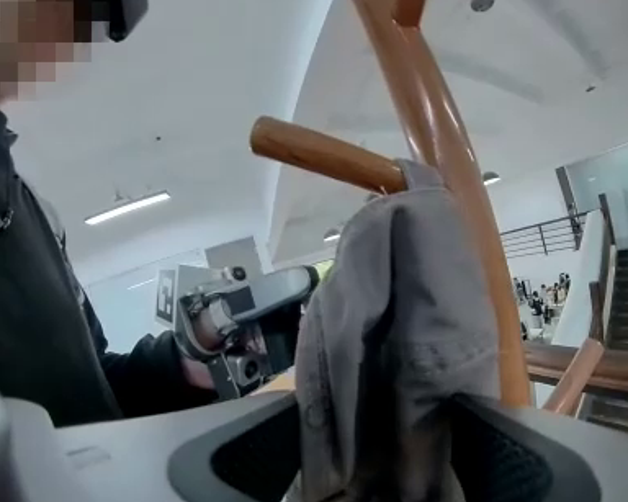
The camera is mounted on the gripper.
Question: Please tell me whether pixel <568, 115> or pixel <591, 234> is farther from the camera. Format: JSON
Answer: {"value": "pixel <568, 115>"}

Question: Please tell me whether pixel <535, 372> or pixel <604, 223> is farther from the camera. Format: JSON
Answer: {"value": "pixel <604, 223>"}

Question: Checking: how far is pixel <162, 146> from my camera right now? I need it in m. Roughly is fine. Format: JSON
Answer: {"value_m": 3.3}

